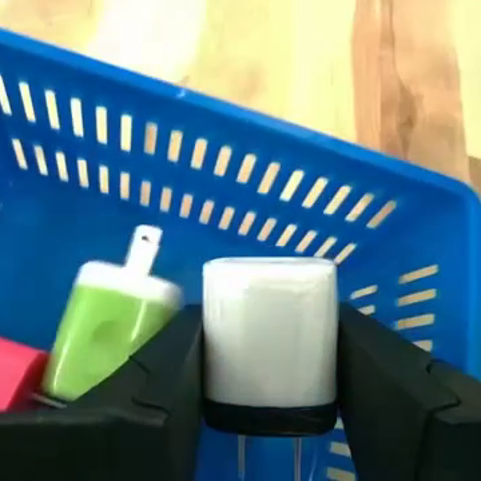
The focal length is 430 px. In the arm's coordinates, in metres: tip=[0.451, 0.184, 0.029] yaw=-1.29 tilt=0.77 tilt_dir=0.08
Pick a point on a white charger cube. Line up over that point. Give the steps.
White charger cube: pixel (270, 328)
Going straight down, the gripper lands at: (271, 319)
Error right in the picture: about -0.006 m
Error up in the picture: about -0.008 m
Picture right, in the arm's axes = (cos(yaw), sin(yaw)) = (cos(-1.29), sin(-1.29)) = (0.277, -0.961)
Picture up, in the arm's axes = (-sin(yaw), cos(yaw)) = (0.961, 0.277)
Move = error right * picture right + error up * picture up = -0.006 * (0.277, -0.961) + (-0.008) * (0.961, 0.277) = (-0.009, 0.004) m
New position = tip + move = (0.451, 0.184) + (-0.009, 0.004) = (0.442, 0.188) m
Length of the move = sqrt((-0.009)^2 + 0.004^2) = 0.010 m
Lined up already (within 0.02 m)? 0.010 < 0.02, so yes
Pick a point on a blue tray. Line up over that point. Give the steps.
Blue tray: pixel (428, 215)
Going straight down, the gripper lands at: (271, 319)
Error right in the picture: about 0.043 m
Error up in the picture: about 0.028 m
Picture right, in the arm's axes = (cos(yaw), sin(yaw)) = (cos(-1.29), sin(-1.29)) = (0.277, -0.961)
Picture up, in the arm's axes = (-sin(yaw), cos(yaw)) = (0.961, 0.277)
Move = error right * picture right + error up * picture up = 0.043 * (0.277, -0.961) + 0.028 * (0.961, 0.277) = (0.039, -0.034) m
New position = tip + move = (0.451, 0.184) + (0.039, -0.034) = (0.490, 0.150) m
Length of the move = sqrt(0.039^2 + (-0.034)^2) = 0.052 m
Lined up already (within 0.02 m)? 0.052 >= 0.02, so no
